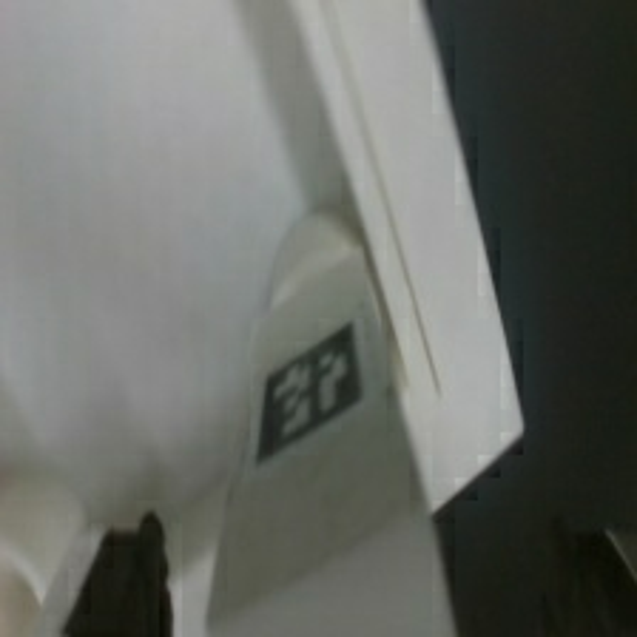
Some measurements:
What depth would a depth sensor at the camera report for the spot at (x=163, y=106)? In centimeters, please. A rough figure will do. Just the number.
14
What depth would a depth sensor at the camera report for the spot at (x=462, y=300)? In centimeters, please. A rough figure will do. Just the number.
13
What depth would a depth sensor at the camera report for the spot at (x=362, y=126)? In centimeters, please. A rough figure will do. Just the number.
12
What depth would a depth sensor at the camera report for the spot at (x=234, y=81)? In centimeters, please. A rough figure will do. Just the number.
14
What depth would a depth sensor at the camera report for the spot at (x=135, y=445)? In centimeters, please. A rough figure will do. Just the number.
16
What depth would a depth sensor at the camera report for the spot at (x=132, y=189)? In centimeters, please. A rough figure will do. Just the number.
14
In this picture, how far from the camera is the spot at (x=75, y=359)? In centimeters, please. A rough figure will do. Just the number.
15
